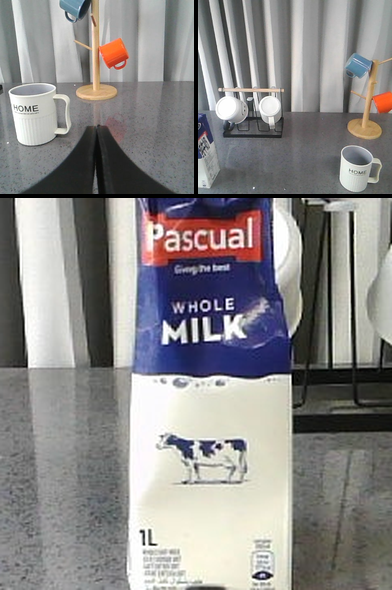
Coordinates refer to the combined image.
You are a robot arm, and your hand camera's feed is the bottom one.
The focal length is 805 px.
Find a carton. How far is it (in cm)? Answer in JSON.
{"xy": [211, 362], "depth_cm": 32.5}
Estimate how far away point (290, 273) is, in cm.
51.4
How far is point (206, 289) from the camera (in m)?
0.32
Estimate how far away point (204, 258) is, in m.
0.32
